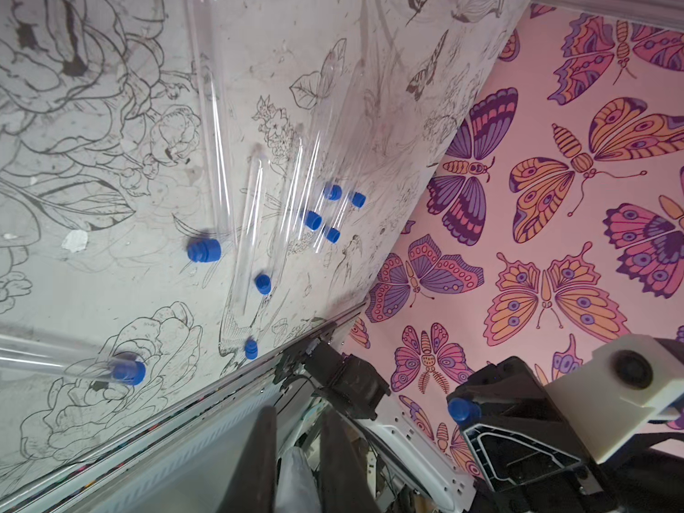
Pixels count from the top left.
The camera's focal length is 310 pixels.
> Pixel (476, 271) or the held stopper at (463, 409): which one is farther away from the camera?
pixel (476, 271)
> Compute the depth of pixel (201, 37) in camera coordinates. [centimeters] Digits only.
14.2
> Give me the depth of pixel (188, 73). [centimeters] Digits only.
14.6
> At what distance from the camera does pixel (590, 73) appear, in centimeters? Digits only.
66.4
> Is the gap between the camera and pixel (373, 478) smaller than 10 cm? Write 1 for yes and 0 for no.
1
